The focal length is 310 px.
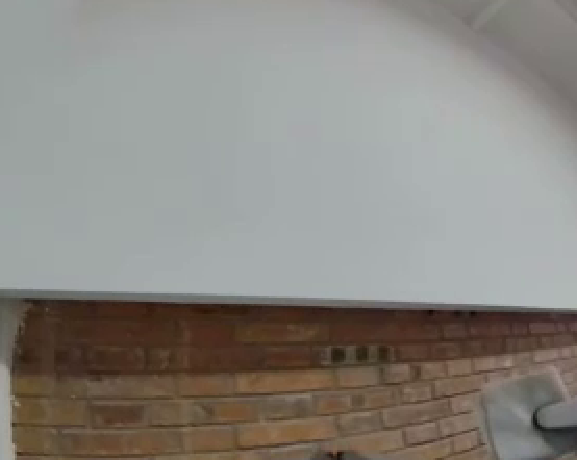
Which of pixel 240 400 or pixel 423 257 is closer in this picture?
pixel 240 400

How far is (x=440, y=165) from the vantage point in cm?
89.6

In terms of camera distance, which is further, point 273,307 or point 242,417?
point 273,307

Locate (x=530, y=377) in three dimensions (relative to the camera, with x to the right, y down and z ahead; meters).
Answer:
(0.267, 0.151, 0.260)

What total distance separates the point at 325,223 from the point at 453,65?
3.625ft

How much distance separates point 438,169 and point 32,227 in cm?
98.7

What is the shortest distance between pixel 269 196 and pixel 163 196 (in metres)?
0.21

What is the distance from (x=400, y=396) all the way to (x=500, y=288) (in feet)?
1.43

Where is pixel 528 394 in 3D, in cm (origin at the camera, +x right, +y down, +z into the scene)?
(26.1, 16.7, 25.0)

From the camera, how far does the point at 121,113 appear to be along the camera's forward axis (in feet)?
2.11

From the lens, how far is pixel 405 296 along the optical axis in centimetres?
66.1

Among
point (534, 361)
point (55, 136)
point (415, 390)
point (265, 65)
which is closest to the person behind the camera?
point (55, 136)

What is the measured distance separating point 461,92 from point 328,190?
0.88 m

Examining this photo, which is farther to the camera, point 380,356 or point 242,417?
point 380,356

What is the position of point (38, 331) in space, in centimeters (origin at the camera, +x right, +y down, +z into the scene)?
(-52.9, 18.3, 54.9)

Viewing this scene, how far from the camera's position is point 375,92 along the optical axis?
0.94 m

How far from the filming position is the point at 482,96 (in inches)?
48.26

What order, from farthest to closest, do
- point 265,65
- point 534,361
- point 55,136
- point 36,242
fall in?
point 534,361 > point 265,65 > point 55,136 > point 36,242

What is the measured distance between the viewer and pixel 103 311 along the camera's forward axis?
1.994 feet

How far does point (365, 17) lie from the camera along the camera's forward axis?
3.772 ft

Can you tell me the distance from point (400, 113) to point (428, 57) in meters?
0.48

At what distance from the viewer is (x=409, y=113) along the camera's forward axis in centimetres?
95.2

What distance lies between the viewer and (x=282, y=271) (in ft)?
1.96
